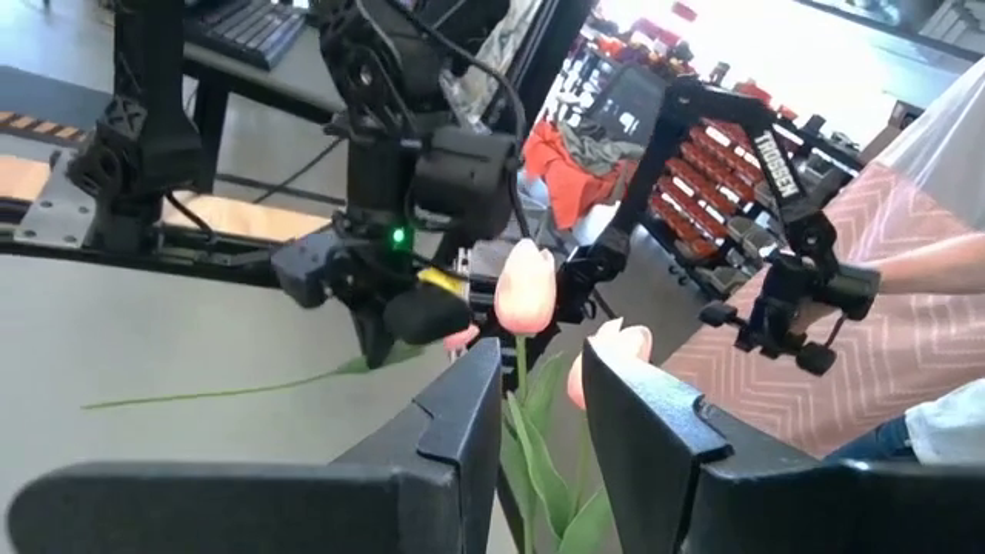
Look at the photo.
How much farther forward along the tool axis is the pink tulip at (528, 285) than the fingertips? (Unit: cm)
~15.1 centimeters

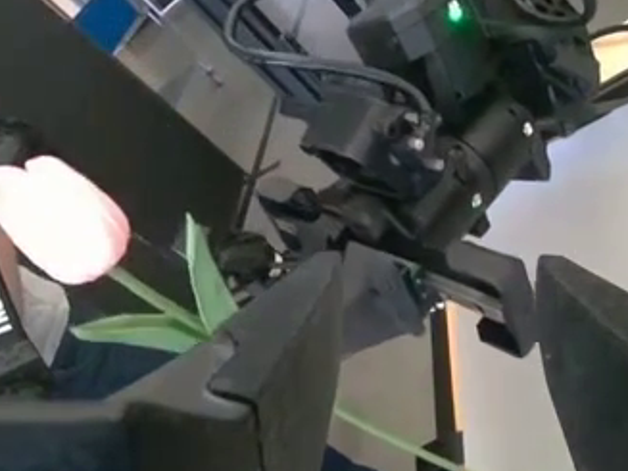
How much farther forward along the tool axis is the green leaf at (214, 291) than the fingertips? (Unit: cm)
~11.6 centimeters

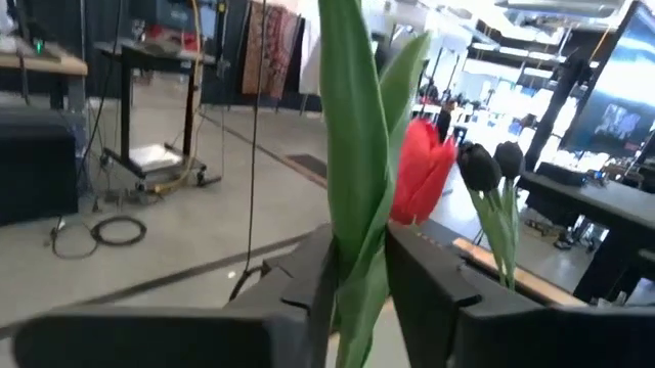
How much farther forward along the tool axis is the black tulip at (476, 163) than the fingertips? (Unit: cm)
~19.2 centimeters

